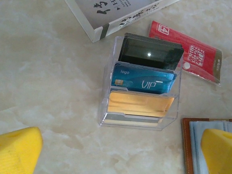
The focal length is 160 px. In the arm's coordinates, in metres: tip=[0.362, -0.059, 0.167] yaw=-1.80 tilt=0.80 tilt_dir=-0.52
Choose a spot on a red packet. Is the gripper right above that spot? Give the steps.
Red packet: at (192, 56)
Where the gripper would land: (91, 130)
Gap right in the picture ≈ 0.181 m
Gap up in the picture ≈ 0.136 m
Picture right, in the arm's axes = (cos(yaw), sin(yaw)) = (cos(-1.80), sin(-1.80)) = (-0.227, -0.974)
Picture up, in the arm's axes = (-sin(yaw), cos(yaw)) = (0.974, -0.227)
Move = gap right * picture right + gap up * picture up = 0.181 * (-0.227, -0.974) + 0.136 * (0.974, -0.227) = (0.091, -0.207) m
Target = tip + move = (0.362, -0.059) + (0.091, -0.207) = (0.453, -0.266) m
Distance to move = sqrt(0.091^2 + (-0.207)^2) = 0.226 m
Lined up (within 0.02 m)? 0.226 >= 0.02, so no
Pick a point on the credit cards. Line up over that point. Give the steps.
Credit cards: at (142, 82)
Where the gripper would land: (91, 130)
Gap right in the picture ≈ 0.062 m
Gap up in the picture ≈ 0.066 m
Picture right, in the arm's axes = (cos(yaw), sin(yaw)) = (cos(-1.80), sin(-1.80)) = (-0.227, -0.974)
Picture up, in the arm's axes = (-sin(yaw), cos(yaw)) = (0.974, -0.227)
Move = gap right * picture right + gap up * picture up = 0.062 * (-0.227, -0.974) + 0.066 * (0.974, -0.227) = (0.050, -0.075) m
Target = tip + move = (0.362, -0.059) + (0.050, -0.075) = (0.412, -0.134) m
Distance to move = sqrt(0.050^2 + (-0.075)^2) = 0.090 m
Lined up before moving (within 0.02 m)? 0.090 >= 0.02, so no
